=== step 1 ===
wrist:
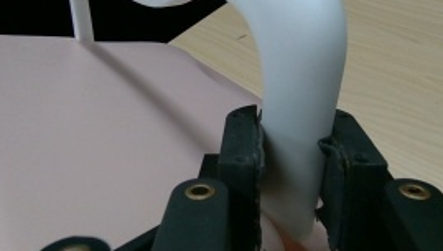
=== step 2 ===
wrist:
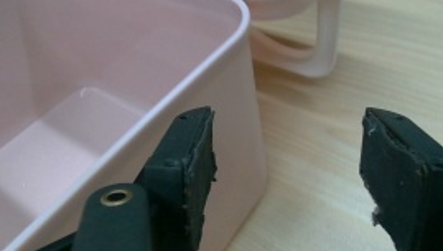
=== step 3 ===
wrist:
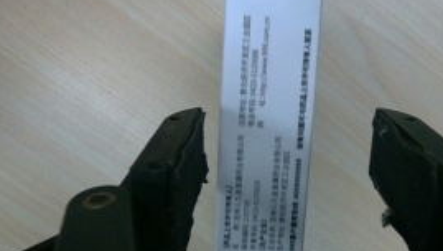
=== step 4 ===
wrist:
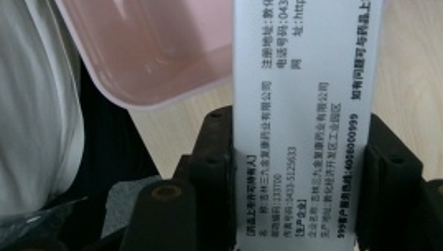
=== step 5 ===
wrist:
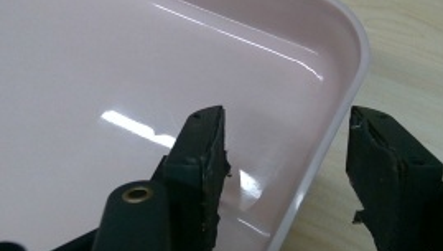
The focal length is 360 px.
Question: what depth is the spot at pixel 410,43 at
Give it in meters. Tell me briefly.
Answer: 0.208 m from the camera.

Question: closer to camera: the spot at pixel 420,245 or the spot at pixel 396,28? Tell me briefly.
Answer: Going with the spot at pixel 420,245.

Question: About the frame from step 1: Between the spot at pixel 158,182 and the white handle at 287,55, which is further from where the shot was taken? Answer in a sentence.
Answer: That's the spot at pixel 158,182.

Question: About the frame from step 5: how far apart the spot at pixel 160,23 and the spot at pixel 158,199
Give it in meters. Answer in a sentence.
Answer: That's roughly 0.144 m.

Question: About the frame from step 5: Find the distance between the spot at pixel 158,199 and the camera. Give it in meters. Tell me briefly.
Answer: Close to 0.067 m.

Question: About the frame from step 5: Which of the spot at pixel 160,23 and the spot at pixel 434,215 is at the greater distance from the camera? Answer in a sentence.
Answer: The spot at pixel 160,23 is the more distant one.

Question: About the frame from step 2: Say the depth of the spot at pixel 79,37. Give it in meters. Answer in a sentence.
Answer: I'd say 0.279 m.

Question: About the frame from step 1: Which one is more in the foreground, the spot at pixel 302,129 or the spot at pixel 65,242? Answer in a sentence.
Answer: The spot at pixel 65,242 is nearer.

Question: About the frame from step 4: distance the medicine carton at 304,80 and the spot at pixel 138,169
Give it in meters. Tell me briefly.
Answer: About 0.373 m, straight-line.

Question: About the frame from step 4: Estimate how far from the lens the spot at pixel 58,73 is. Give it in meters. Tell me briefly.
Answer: Maybe 0.347 m.

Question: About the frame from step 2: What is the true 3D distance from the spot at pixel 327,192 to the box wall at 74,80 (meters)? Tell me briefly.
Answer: Best guess: 0.235 m.

